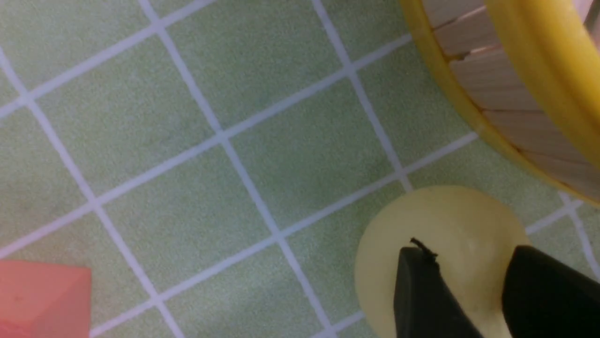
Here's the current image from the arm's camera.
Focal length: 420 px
Query: Does the gap between the lens and point 209,14 exceed 30cm?
Result: No
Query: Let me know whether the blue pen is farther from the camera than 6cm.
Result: I'd need a view that shows the blue pen, and this one doesn't.
Query: Calculate the distance from point 299,110 to point 444,202. Give it in centimetres.
Result: Roughly 5.4cm
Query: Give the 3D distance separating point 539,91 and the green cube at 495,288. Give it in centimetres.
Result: No green cube in view, so I can't say.
Query: Where in the image do you see the basket wall, and how far from the camera (in centimetres)?
Result: 515,71, 9.4cm
